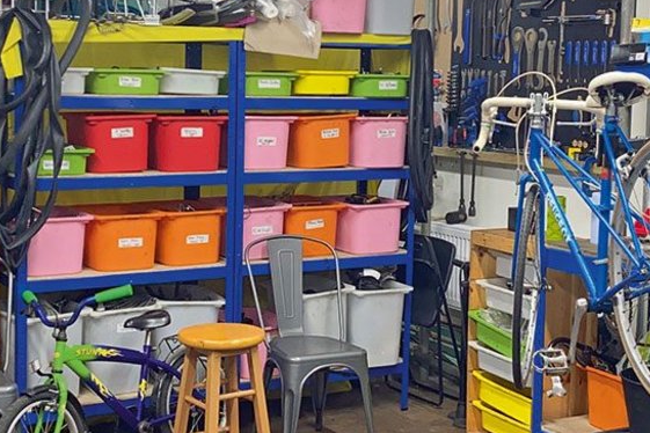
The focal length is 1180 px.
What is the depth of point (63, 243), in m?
4.95
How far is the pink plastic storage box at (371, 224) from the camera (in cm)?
574.2
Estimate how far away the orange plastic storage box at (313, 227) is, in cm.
564.8
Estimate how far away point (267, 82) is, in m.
5.43
